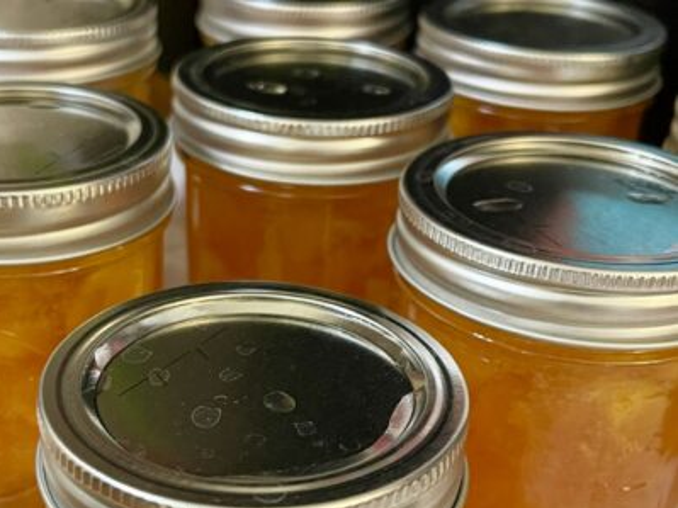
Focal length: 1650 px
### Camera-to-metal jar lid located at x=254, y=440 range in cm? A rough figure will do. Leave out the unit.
29

